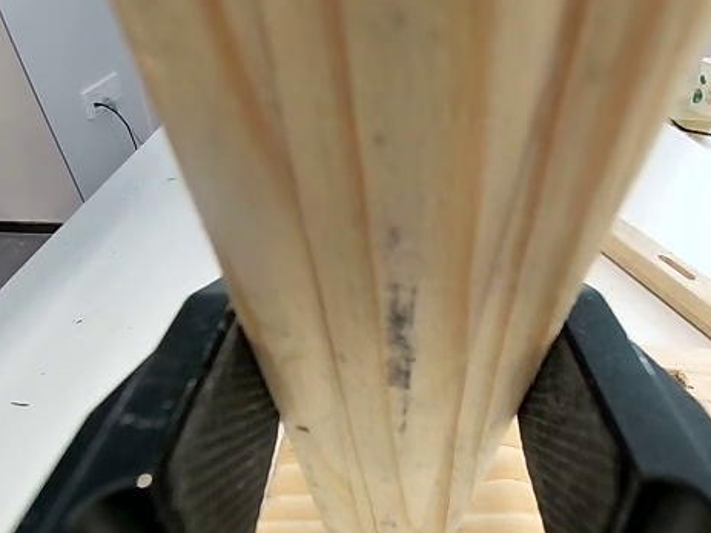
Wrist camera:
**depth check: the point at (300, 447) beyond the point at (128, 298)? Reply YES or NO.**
NO

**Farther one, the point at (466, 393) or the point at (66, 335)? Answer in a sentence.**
The point at (66, 335) is the farther one.

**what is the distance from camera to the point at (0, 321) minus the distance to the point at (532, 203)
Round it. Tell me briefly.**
25 cm farther.

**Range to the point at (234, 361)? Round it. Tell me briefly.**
Maybe 6 cm.

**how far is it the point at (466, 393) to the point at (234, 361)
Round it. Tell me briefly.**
About 3 cm.

